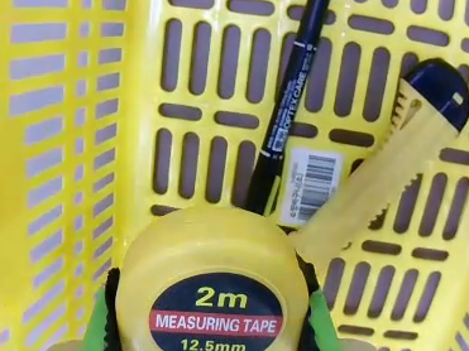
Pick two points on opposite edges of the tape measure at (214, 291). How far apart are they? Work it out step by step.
Real size ≈ 5.1 cm
Endpoints: (119, 289), (307, 294)
Size in pixels = √((307 − 119)² + (294 − 289)²) = 188 px
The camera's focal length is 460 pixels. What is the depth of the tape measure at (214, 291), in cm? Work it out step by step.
Distance from the camera = focal length × real size ÷ size in pixels = 460 × 5.1 ÷ 188 = 12.5 cm
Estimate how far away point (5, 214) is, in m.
0.143
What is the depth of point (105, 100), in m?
0.197
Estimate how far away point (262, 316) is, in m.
0.119
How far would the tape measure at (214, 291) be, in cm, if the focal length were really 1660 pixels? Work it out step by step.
Distance from the camera = focal length × real size ÷ size in pixels = 1660 × 5.1 ÷ 188 = 45.0 cm
